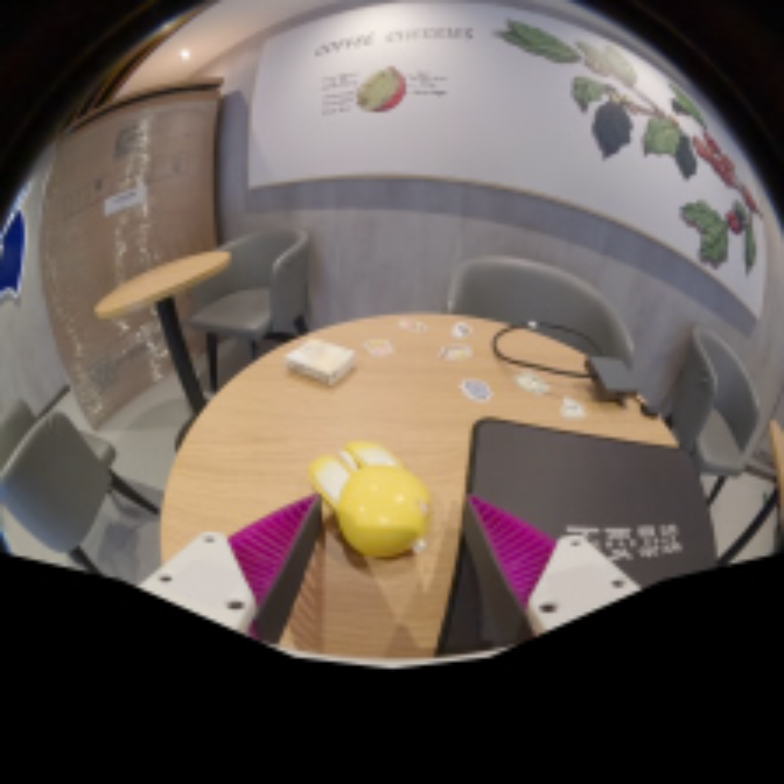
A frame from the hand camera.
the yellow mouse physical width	54 millimetres
